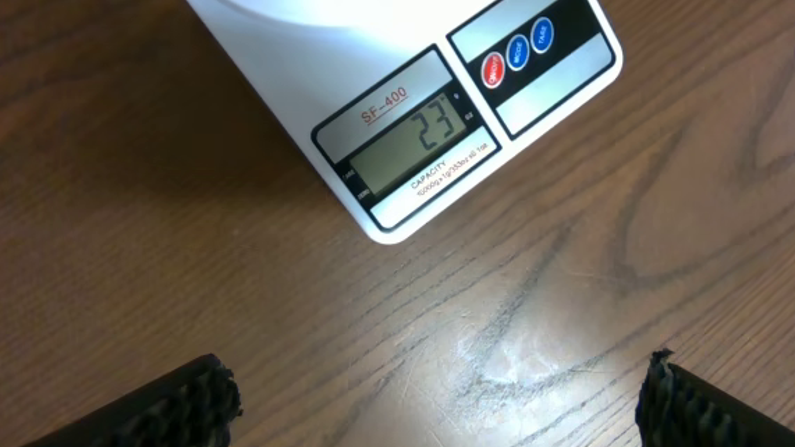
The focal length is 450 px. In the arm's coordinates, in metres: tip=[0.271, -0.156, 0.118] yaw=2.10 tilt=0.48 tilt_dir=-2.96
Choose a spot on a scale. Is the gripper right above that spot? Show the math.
Scale: pixel (416, 74)
Where the gripper would land: (393, 295)
Error right in the picture ~ 0.008 m
Error up in the picture ~ 0.099 m
Picture right, in the arm's axes = (cos(yaw), sin(yaw)) = (cos(2.10), sin(2.10)) = (-0.505, 0.863)
Picture up, in the arm's axes = (-sin(yaw), cos(yaw)) = (-0.863, -0.505)
Move = error right * picture right + error up * picture up = 0.008 * (-0.505, 0.863) + 0.099 * (-0.863, -0.505) = (-0.089, -0.043) m
Goal = tip + move = (0.271, -0.156) + (-0.089, -0.043) = (0.182, -0.199) m
Length of the move = sqrt((-0.089)**2 + (-0.043)**2) = 0.099 m
Lined up (within 0.02 m)? 0.099 >= 0.02, so no
